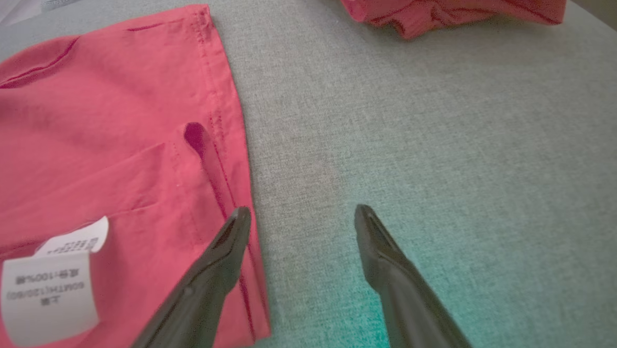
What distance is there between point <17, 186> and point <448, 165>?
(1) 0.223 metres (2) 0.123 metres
1
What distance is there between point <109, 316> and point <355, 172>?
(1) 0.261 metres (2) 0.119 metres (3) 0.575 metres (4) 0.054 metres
2
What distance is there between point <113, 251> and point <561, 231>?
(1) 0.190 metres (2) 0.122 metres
1
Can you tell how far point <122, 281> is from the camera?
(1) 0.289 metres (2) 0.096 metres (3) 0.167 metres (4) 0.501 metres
2
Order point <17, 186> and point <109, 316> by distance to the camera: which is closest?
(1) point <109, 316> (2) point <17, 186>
1
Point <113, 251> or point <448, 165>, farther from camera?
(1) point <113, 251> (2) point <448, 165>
2
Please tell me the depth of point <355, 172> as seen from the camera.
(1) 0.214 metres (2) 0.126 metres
2
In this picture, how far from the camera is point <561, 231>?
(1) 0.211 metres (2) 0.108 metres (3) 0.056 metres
2
